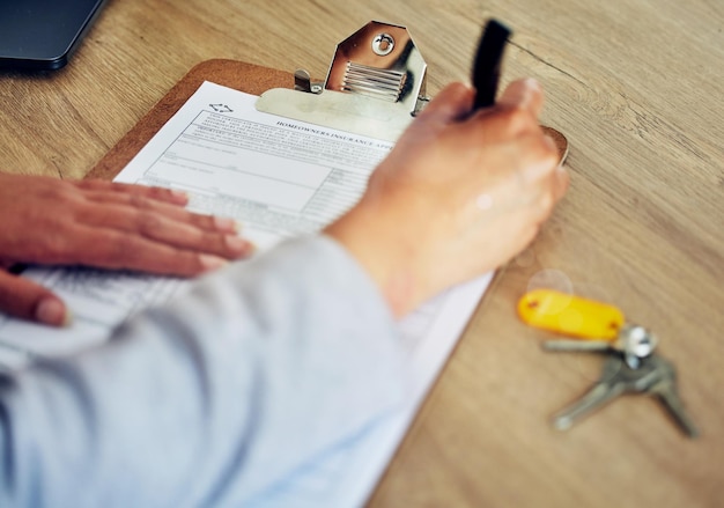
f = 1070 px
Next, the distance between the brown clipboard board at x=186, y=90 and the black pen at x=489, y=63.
approximately 9.0 inches

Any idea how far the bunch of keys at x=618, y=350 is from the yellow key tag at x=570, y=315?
approximately 1.2 inches

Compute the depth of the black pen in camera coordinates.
approximately 21.8 inches

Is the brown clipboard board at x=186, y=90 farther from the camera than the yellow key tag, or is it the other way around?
the brown clipboard board

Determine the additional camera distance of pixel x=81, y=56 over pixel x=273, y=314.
approximately 10.0 inches

